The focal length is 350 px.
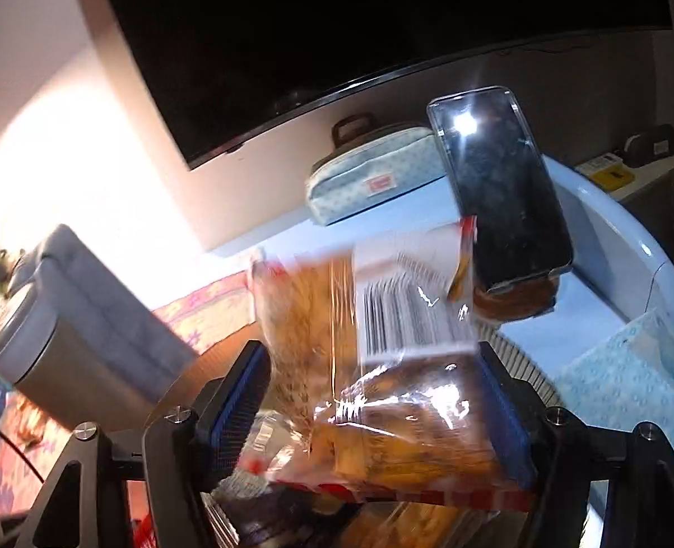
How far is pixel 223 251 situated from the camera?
545 mm

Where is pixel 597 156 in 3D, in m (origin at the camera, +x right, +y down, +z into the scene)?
(0.574, -0.256, 0.568)

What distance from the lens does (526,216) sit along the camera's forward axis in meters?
0.219

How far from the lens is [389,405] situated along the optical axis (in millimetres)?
99

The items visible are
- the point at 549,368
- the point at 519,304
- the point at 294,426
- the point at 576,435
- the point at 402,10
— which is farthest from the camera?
the point at 402,10

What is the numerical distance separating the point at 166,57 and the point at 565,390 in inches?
18.16

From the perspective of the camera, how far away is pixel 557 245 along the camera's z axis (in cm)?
21.0

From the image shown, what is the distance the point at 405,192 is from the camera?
45.2cm

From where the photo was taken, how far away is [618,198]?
1.561 feet

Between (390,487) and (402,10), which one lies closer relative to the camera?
(390,487)

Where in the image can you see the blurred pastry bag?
(366,330)

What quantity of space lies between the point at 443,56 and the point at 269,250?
346 millimetres

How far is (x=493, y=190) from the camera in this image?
0.228 metres

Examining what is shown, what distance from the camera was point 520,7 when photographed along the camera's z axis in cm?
29.9

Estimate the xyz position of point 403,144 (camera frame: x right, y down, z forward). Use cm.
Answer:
(8.4, -16.8, 41.8)

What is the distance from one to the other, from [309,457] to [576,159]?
0.752 metres

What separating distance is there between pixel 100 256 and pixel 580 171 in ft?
3.171

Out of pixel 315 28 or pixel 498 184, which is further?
pixel 315 28
